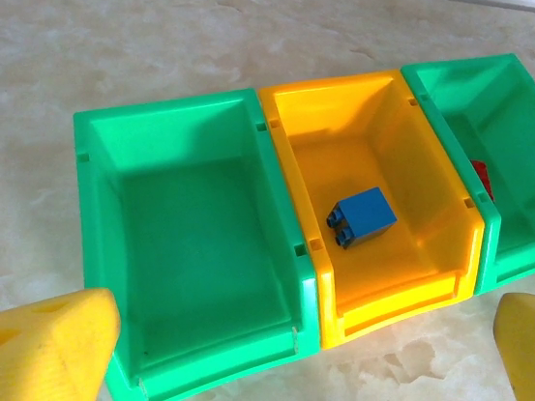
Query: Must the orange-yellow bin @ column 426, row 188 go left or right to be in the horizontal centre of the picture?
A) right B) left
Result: B)
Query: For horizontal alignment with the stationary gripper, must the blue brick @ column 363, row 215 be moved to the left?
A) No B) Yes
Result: B)
